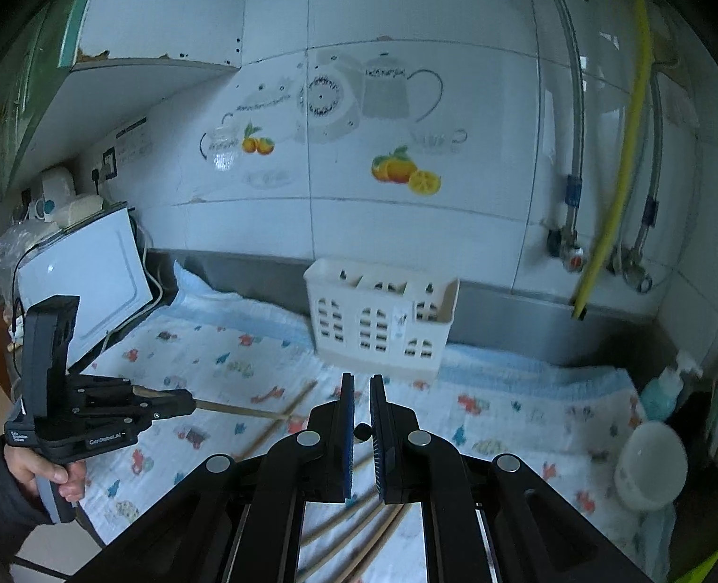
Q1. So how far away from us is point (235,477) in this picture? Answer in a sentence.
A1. The distance from the camera to point (235,477) is 6.0 centimetres.

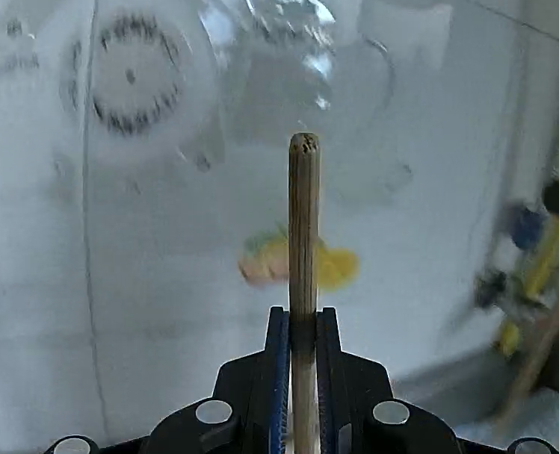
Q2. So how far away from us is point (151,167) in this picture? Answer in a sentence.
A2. The distance from the camera to point (151,167) is 25.2 centimetres.

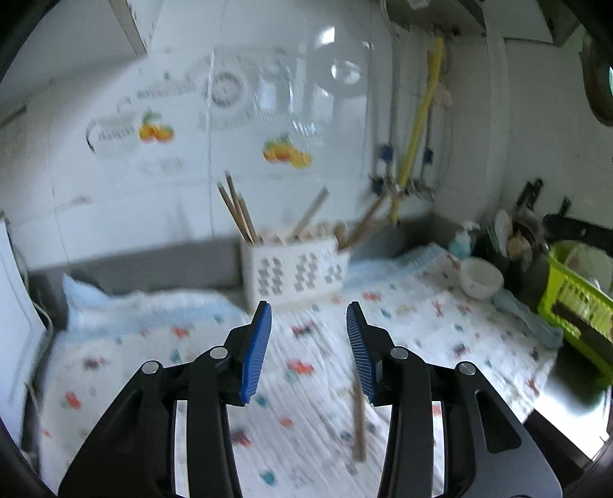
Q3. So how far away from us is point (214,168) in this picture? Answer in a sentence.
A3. The distance from the camera to point (214,168) is 37.1 centimetres.

